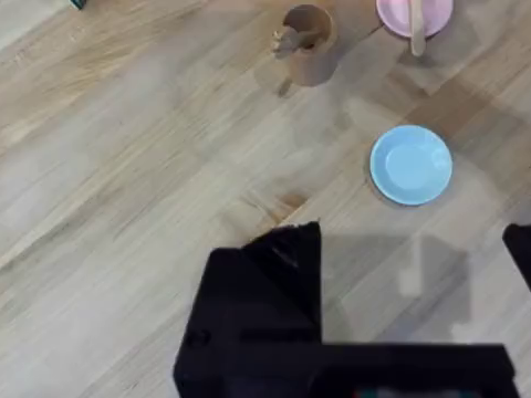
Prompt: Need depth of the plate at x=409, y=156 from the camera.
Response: 0.397 m

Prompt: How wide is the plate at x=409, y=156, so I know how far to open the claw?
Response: 0.079 m

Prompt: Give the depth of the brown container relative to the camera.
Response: 0.368 m

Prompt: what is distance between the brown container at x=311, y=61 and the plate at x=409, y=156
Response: 0.131 m

